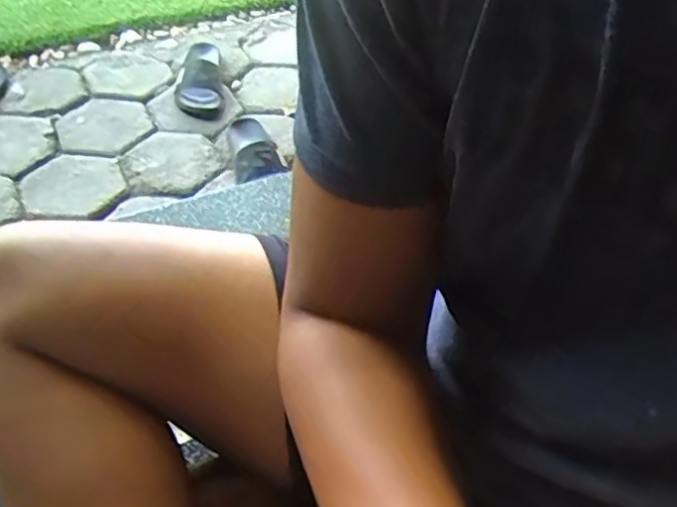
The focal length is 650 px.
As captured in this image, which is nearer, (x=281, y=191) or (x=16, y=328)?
(x=16, y=328)

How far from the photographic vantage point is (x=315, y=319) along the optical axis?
35.4 cm

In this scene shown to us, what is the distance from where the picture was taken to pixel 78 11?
1.653 m

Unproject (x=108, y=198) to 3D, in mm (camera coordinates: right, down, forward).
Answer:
(-455, -109, 1279)

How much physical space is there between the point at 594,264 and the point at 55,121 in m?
1.418

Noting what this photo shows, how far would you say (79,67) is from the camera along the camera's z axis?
5.129ft

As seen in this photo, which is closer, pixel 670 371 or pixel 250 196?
pixel 670 371

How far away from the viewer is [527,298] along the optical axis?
296 millimetres

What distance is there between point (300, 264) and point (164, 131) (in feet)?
3.836

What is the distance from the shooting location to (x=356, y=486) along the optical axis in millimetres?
292

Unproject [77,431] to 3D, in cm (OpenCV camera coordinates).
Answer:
(-18.1, 12.4, 44.9)

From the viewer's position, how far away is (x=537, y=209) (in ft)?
0.851

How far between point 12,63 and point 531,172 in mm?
1604

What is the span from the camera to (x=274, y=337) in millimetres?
556

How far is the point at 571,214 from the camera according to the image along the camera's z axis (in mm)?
251

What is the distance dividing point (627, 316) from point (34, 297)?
378 mm

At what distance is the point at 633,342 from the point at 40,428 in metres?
0.373

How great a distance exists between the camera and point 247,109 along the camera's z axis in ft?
4.893

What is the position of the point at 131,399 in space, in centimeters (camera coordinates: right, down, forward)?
(-15.5, 10.9, 48.5)

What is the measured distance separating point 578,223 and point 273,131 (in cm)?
124.3

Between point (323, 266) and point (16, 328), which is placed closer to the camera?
point (323, 266)

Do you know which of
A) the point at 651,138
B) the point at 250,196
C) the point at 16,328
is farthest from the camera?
the point at 250,196

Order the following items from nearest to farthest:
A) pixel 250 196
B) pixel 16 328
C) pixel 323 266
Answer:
pixel 323 266, pixel 16 328, pixel 250 196
